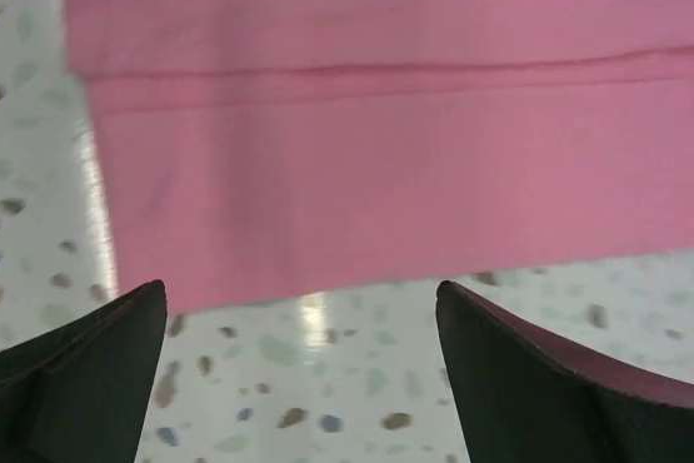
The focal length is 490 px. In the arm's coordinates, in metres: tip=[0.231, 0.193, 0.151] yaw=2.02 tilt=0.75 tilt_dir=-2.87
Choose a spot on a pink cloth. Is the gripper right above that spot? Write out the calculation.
Pink cloth: at (331, 108)
Where the gripper would land: (259, 231)
Offset right in the picture: about 0.044 m
Offset up in the picture: about 0.072 m
Picture right, in the arm's axes = (cos(yaw), sin(yaw)) = (cos(2.02), sin(2.02)) = (-0.434, 0.901)
Picture up, in the arm's axes = (-sin(yaw), cos(yaw)) = (-0.901, -0.434)
Move = offset right * picture right + offset up * picture up = 0.044 * (-0.434, 0.901) + 0.072 * (-0.901, -0.434) = (-0.084, 0.008) m
Target = tip + move = (0.231, 0.193) + (-0.084, 0.008) = (0.147, 0.201) m
Distance to move = sqrt((-0.084)^2 + 0.008^2) = 0.084 m
Lined up (within 0.02 m)? 0.084 >= 0.02, so no
